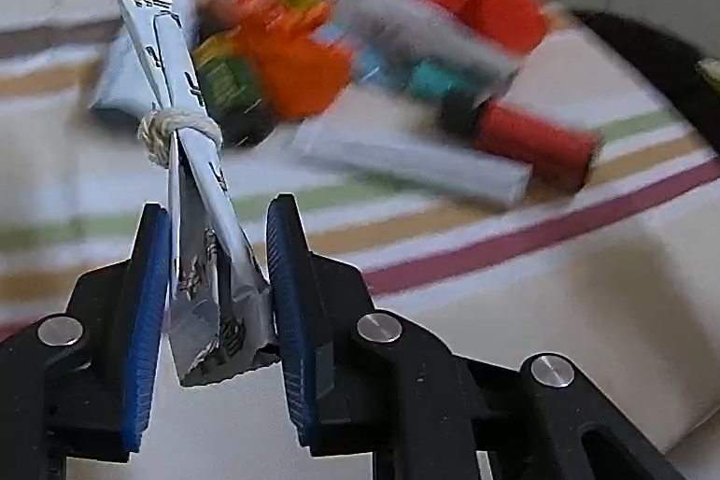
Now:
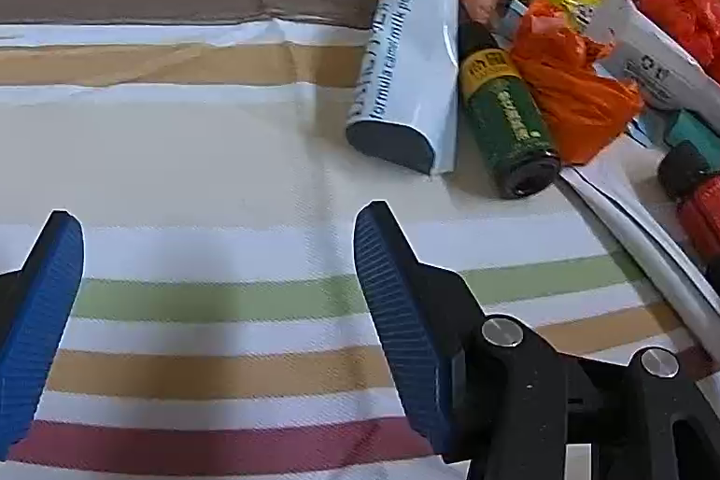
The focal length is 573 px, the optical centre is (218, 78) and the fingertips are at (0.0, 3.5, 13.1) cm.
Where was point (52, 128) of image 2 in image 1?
out of view
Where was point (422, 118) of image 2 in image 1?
[140, 100]
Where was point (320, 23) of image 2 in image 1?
[92, 46]
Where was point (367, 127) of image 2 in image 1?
[97, 113]
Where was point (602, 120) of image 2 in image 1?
[311, 75]
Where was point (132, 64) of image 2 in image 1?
out of view
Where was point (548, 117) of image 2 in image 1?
[267, 81]
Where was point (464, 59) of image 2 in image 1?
[195, 49]
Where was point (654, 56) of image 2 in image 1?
[389, 17]
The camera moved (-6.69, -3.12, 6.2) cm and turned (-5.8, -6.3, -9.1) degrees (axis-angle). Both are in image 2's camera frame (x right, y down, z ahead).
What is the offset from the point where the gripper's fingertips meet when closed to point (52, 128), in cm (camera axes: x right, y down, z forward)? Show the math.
Match in image 1: out of view, so can't triangulate
Depth ≈ 18.2 cm
Right of the camera = (x − centre x) × depth ÷ focal length = (52 − 218) × 18.2 ÷ 573 = -5.3 cm
Down from the camera = (y − centre y) × depth ÷ focal length = (128 − 78) × 18.2 ÷ 573 = 1.6 cm
From the fingertips = (right, down, depth) − fingertips = (-5.3, 1.6, 18.2) − (0.0, 3.5, 13.1) = (-5.3, -1.9, 5.1) cm
Would the fingertips close on that exact spot? no
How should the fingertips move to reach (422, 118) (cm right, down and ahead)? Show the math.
Match in image 1: (140, 100)
Lens distortion: small
Corrected for the turn = (140, 100) rotated by (5.8, 6.3, 9.1) degrees = (205, 35)
Shift in x = 205 − 422 = -217 px
Pixels from centre = 205 − 218 = -13 px
Depth = (focal length × move right − pixels from centre × move ahead) ÷ shift = (573 × (-6.69) − (-13) × 6.2) ÷ (-217) = (-3833.37 − (-80.6)) ÷ (-217) = -3752.77 ÷ (-217) = 17.3 cm
Right of the camera ≈ 6.5 cm
Down from the camera ≈ 1.2 cm
From the fingertips = (right, down, depth) − fingertips = (6.5, 1.2, 17.3) − (0.0, 3.5, 13.1) = (6.5, -2.3, 4.2) cm
Would the fingertips close on that exact spot? no
